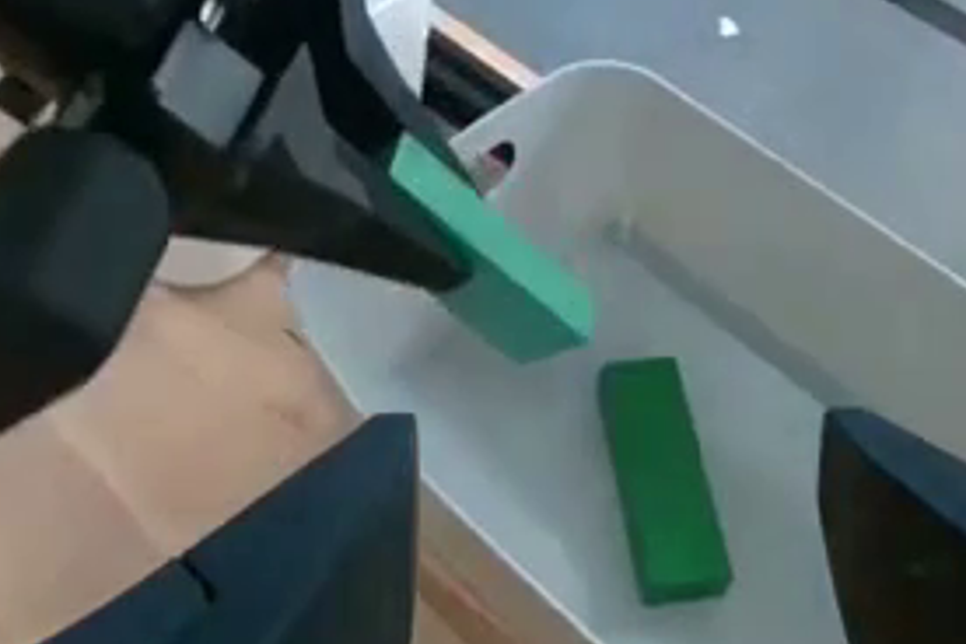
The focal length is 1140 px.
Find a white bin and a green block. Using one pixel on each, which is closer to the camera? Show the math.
White bin: at (757, 281), depth ~ 37.0 cm
Green block: at (680, 554), depth ~ 32.5 cm
Compare the depths: 32.5 < 37.0
Closer to the camera: green block
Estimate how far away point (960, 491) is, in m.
0.085
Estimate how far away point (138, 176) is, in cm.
19.6
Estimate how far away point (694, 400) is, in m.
0.374
